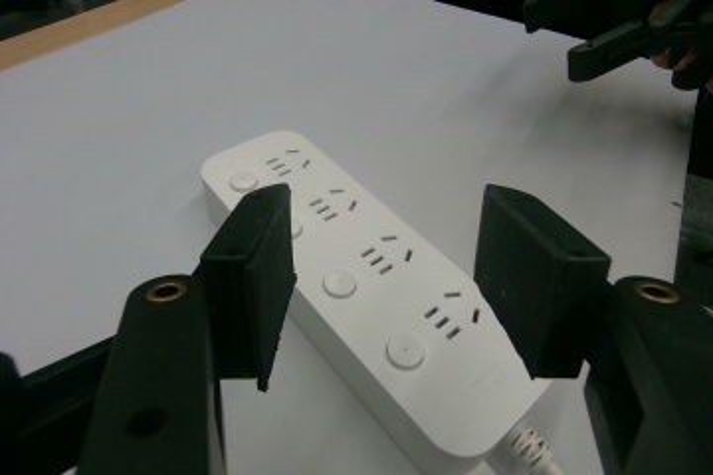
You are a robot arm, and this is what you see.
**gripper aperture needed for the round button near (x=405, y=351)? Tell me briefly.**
The physical width of the round button near (x=405, y=351) comes out to 0.6in.

